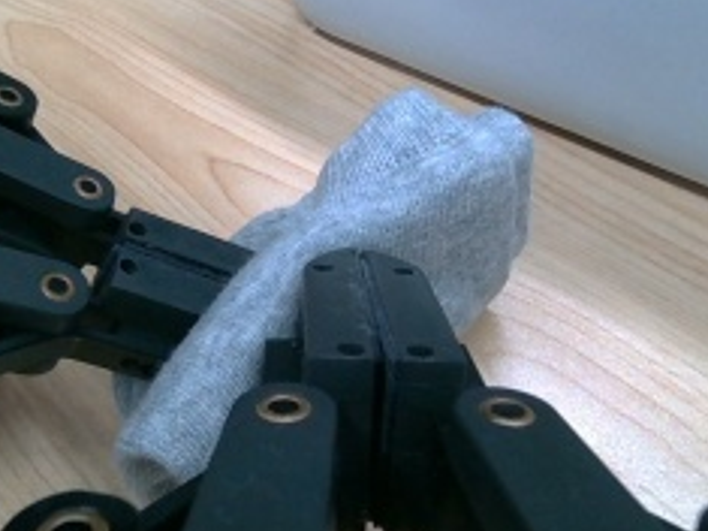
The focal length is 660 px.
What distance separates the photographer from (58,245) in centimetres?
11.4

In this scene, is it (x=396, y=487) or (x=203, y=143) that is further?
(x=203, y=143)

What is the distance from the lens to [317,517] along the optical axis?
52mm

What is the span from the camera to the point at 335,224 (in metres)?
0.094

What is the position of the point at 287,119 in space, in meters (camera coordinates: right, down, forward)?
(-0.021, -0.045, 0.200)

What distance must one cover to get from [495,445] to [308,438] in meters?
0.018

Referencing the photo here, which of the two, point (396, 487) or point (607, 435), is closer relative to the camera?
point (396, 487)

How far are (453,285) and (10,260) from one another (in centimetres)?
6.8

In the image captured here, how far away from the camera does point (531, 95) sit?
0.184m

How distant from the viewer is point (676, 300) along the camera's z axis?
0.497ft

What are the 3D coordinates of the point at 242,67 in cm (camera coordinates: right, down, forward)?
(-3.8, -6.6, 21.9)

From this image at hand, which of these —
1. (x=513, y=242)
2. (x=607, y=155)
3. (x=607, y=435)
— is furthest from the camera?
(x=607, y=155)

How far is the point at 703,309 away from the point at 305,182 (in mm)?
101

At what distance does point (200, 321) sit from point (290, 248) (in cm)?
1.7

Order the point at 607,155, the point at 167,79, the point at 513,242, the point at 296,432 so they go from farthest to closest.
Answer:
the point at 167,79, the point at 607,155, the point at 513,242, the point at 296,432

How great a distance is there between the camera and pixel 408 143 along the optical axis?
97 millimetres

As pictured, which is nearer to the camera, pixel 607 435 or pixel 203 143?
pixel 607 435

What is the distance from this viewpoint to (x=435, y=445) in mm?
74

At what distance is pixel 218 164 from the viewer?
0.620ft

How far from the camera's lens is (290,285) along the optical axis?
0.092 meters

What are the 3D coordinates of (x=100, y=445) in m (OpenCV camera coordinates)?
(-0.054, 0.038, 0.134)

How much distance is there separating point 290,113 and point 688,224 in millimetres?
113

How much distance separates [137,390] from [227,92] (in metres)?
0.131
